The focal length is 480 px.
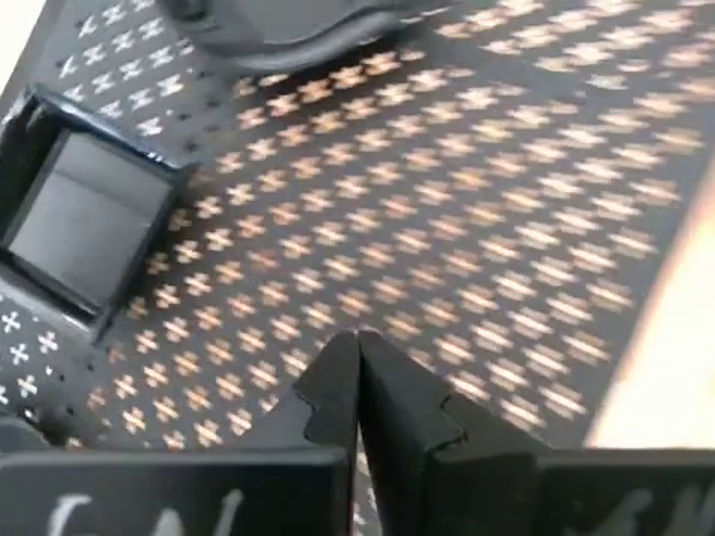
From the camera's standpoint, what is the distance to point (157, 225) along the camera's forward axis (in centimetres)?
15.4

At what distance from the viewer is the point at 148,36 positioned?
0.532ft

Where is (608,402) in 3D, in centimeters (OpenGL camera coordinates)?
(6.8, -3.7, -13.7)

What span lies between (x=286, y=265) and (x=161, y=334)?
0.152 feet

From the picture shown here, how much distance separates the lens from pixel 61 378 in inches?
5.94

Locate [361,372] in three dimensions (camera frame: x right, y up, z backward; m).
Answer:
(0.000, -0.019, -0.088)

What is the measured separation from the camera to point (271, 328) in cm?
14.7

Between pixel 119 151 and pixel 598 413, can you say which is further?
pixel 119 151

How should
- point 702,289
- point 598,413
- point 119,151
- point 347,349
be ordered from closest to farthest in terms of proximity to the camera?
point 347,349 → point 598,413 → point 119,151 → point 702,289

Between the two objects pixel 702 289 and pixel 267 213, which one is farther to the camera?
pixel 702 289

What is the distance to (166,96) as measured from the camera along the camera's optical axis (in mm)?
159

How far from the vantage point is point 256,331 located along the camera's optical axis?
0.484 ft

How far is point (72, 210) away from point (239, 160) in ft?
0.200

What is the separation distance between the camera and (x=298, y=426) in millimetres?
63

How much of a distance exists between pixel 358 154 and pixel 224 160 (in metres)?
0.044

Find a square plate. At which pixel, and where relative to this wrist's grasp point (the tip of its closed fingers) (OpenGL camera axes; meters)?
[72,224], offset (-0.098, 0.035, -0.046)

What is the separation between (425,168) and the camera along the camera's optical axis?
14.9 centimetres

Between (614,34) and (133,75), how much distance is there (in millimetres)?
154
